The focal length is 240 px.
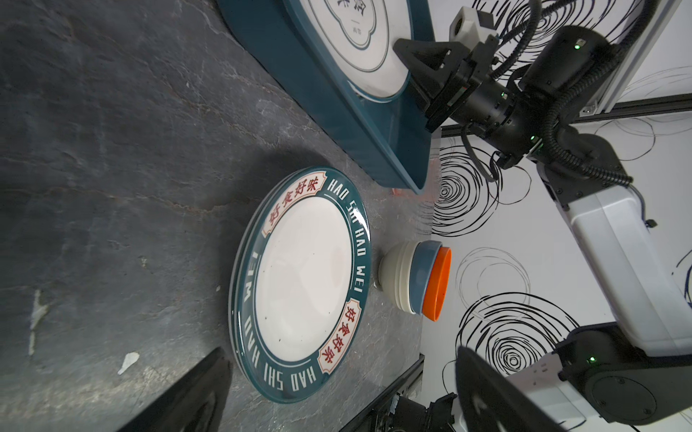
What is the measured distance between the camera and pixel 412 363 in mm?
662

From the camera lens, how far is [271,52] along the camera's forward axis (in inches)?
6.52

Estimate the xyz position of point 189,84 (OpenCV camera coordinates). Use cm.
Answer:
(-9.6, -7.9, 15.0)

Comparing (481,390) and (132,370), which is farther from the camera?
(132,370)

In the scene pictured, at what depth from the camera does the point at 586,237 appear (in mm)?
272

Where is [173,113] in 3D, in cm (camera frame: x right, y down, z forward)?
(-10.1, -5.9, 14.4)

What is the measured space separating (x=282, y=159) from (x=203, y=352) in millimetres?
154

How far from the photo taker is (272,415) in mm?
229

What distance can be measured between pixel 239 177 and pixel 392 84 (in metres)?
0.205

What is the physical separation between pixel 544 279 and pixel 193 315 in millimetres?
837

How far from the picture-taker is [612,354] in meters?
0.289

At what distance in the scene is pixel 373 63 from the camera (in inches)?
10.80

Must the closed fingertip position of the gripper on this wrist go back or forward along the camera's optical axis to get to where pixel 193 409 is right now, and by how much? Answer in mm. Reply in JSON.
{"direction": "back", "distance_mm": 22}

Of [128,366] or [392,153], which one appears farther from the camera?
[392,153]

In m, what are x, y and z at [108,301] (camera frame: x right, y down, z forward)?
(-0.120, 0.039, 0.123)

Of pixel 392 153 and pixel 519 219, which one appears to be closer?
pixel 392 153

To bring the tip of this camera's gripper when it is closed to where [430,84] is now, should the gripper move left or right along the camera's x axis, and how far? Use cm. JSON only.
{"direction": "right", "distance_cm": 10.5}

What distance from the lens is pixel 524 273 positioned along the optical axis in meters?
0.694

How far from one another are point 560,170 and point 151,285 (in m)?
0.388

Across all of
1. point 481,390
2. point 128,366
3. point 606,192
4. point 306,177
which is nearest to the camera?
point 481,390

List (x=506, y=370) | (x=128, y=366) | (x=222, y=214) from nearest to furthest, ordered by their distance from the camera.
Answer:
(x=128, y=366)
(x=222, y=214)
(x=506, y=370)

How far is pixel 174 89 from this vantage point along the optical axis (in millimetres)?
144

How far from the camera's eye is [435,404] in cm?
46.4

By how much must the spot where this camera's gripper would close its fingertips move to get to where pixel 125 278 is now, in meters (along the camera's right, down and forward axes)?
(-0.115, -0.022, 0.034)

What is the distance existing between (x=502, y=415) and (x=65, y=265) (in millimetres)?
179

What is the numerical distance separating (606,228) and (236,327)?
375 millimetres

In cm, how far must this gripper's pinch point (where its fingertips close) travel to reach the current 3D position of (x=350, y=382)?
31.2
